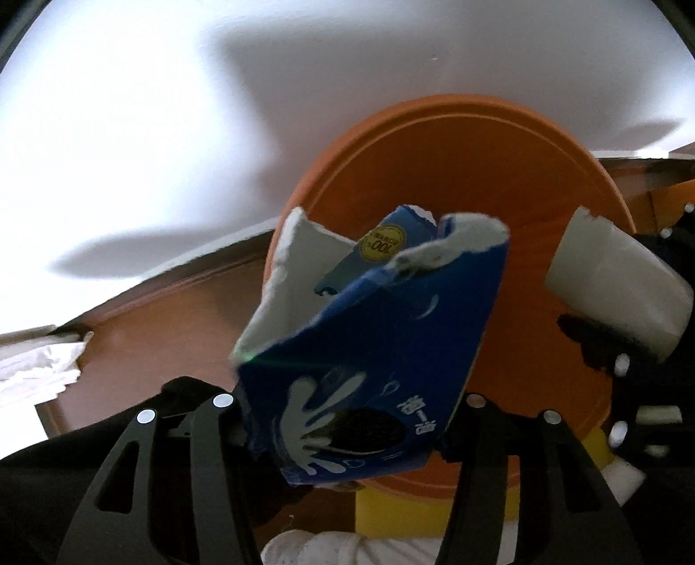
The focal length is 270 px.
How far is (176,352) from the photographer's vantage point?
40.1 centimetres

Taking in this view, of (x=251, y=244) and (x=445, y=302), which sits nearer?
(x=445, y=302)

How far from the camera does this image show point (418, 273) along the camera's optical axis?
0.055m

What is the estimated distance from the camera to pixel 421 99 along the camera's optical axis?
0.339ft

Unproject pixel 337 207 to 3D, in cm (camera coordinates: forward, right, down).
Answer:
(13.6, -0.5, -3.8)

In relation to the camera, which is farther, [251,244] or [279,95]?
[251,244]

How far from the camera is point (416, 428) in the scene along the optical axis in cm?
7.2

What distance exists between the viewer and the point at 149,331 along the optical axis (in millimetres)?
408

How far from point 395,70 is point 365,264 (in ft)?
0.305

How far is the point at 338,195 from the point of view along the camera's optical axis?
0.428ft

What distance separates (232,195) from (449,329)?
178 mm

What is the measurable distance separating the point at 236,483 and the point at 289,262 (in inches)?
2.24

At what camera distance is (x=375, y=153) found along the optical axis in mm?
122

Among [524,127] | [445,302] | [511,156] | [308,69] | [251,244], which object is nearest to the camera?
[445,302]

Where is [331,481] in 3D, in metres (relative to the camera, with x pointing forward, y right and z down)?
(0.081, -0.006, 0.073)

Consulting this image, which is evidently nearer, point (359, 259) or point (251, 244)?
point (359, 259)

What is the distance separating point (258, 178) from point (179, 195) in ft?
0.183

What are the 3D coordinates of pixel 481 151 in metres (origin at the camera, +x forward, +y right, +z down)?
(0.132, 0.078, -0.076)

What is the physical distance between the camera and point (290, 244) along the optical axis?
0.219 feet

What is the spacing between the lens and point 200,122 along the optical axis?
0.093 m

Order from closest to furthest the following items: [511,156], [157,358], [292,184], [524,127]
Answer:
1. [524,127]
2. [511,156]
3. [292,184]
4. [157,358]

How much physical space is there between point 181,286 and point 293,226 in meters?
0.411
